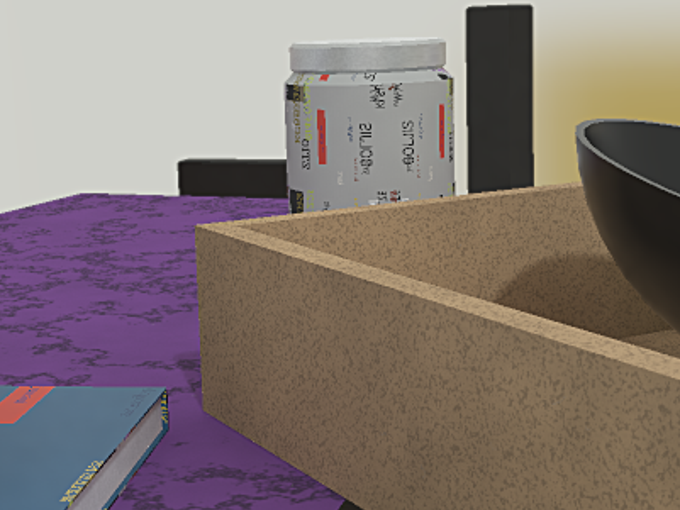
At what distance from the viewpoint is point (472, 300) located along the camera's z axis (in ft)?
1.250

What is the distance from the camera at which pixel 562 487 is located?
0.340m

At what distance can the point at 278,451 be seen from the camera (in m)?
0.482

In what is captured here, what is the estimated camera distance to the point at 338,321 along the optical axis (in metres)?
0.432

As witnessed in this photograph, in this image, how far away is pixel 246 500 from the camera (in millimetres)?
443

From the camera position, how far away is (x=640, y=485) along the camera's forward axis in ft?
1.031

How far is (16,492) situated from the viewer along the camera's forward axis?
405 millimetres
